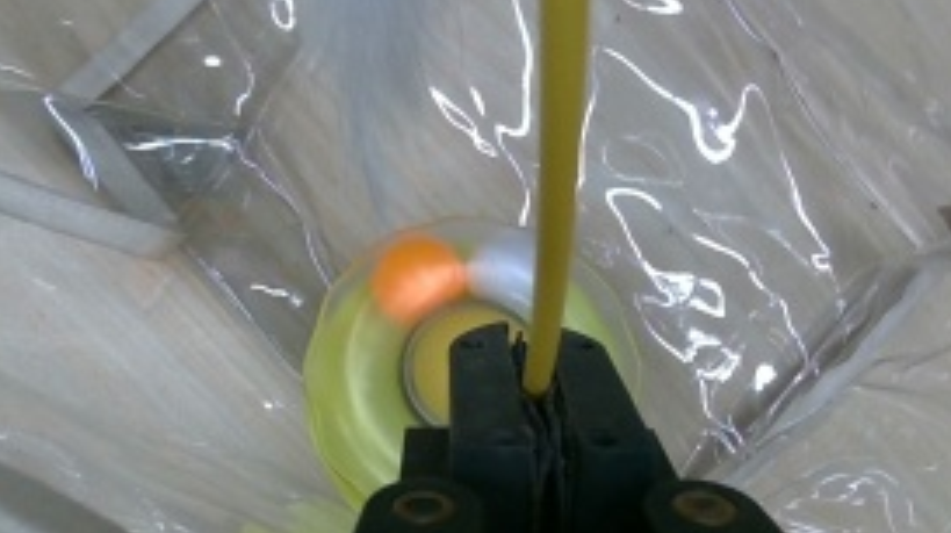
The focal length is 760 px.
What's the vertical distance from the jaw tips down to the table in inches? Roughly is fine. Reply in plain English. The tips are 6 in up.
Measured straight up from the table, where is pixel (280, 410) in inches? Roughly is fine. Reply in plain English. It's 0 in up.
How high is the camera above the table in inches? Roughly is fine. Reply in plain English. The camera is at 10 in.
